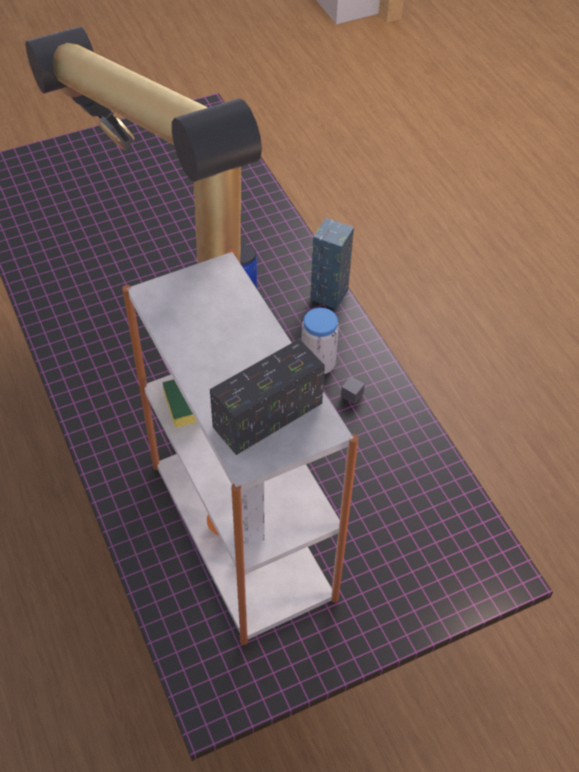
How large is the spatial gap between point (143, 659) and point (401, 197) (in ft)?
6.158

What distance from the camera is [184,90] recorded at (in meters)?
3.932

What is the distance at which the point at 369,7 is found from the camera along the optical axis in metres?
4.217

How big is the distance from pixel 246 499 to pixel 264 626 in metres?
0.415

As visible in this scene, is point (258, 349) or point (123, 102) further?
point (123, 102)

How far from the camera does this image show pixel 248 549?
5.544 ft

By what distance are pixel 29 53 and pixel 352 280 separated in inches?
60.96

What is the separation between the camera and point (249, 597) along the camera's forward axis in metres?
1.928

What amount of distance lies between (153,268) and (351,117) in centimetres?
166.1

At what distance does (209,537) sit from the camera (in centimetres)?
200.4

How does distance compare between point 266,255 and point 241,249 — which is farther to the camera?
point 266,255

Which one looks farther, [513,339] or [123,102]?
[513,339]

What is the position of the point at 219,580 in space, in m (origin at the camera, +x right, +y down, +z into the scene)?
(-0.135, 0.378, 1.948)

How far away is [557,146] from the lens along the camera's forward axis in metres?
3.760

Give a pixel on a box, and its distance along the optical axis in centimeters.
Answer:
(331, 262), 228.6 centimeters

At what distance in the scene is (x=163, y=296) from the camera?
167.2cm

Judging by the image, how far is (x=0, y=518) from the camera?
277.1cm

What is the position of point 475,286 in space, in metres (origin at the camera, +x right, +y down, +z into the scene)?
(0.615, -0.330, 3.324)
